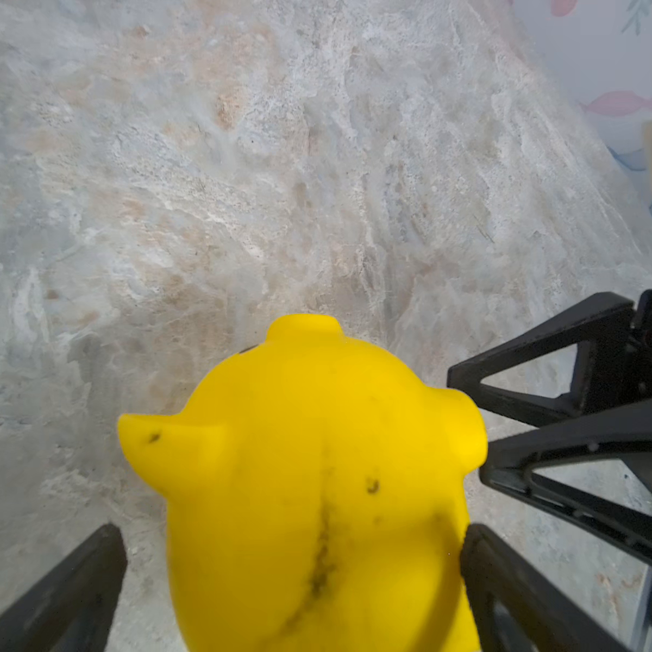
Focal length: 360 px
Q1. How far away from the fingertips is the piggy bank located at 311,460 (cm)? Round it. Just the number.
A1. 2

